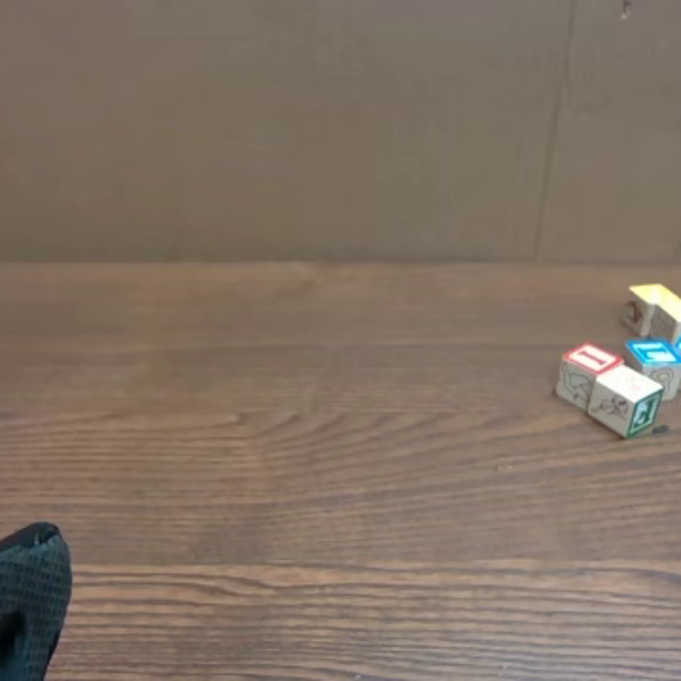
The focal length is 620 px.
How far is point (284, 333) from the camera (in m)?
0.494
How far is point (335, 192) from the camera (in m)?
0.599
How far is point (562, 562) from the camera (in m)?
0.300
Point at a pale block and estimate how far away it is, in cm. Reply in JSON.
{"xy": [627, 396], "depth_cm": 37.2}
